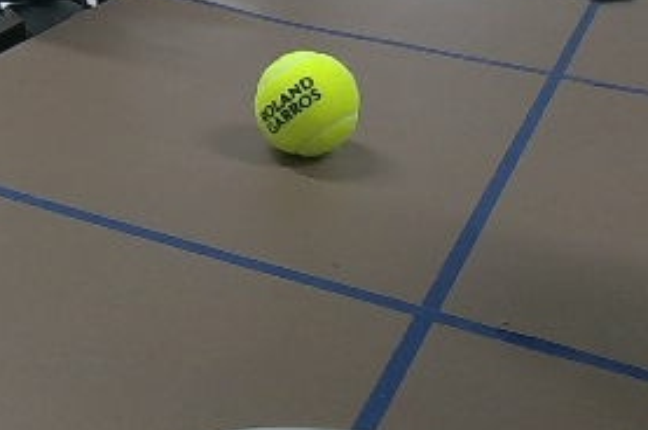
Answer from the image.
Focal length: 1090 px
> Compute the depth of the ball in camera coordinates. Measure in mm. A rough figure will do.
685
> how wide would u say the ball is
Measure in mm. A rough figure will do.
66
